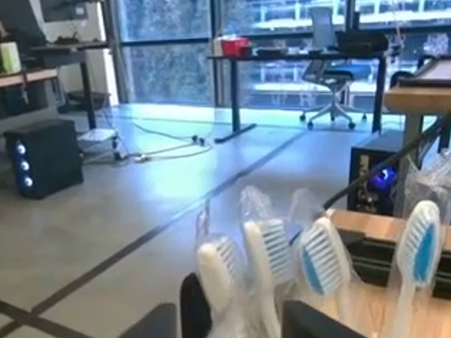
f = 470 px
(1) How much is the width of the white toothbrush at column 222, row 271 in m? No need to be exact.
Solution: 0.02 m
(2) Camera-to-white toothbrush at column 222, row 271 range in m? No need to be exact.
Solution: 0.17 m
